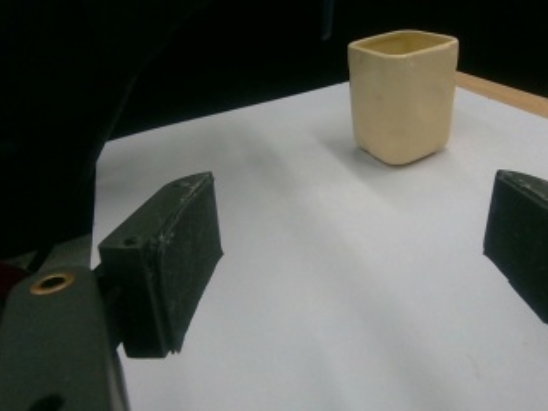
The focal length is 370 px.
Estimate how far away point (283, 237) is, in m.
0.31
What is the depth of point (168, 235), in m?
0.08
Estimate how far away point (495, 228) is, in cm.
10.2
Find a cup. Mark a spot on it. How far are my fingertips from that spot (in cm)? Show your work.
Where the fingertips would meet: pixel (355, 233), depth ≈ 11.2 cm
Cup: pixel (405, 95), depth ≈ 32.8 cm
Ahead = object depth − fingertip depth = 32.8 − 11.2 = 21.6 cm
Right of the fingertips ≈ 6.1 cm
Down from the fingertips ≈ -10.7 cm
Straight-line distance = √(ahead² + right² + down²) = √(21.6² + 6.1² + (-10.7)²) = 24.9 cm
